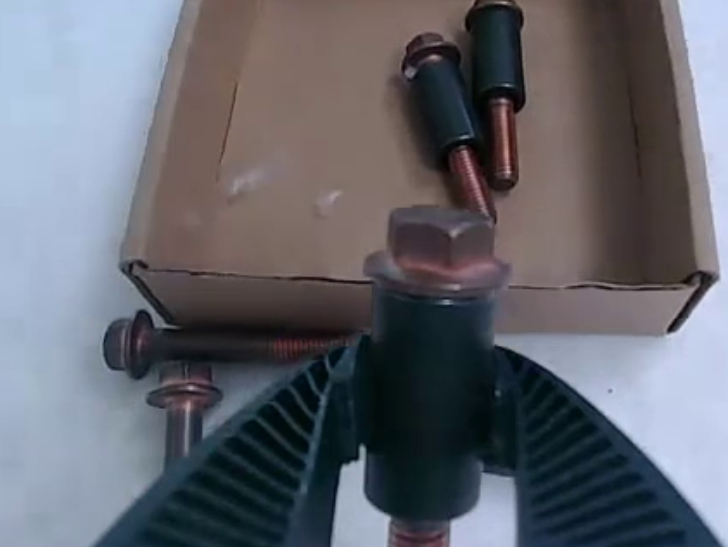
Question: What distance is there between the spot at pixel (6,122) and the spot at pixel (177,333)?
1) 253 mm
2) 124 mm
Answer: 2)

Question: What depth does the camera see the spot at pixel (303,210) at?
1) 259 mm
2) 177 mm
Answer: 1)

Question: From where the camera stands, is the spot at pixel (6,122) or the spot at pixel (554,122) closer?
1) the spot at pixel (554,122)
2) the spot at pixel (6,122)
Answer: 1)

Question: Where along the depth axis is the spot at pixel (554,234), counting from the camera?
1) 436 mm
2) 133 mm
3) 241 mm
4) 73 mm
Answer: 3)

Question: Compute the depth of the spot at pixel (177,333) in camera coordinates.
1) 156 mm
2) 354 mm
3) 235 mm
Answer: 3)

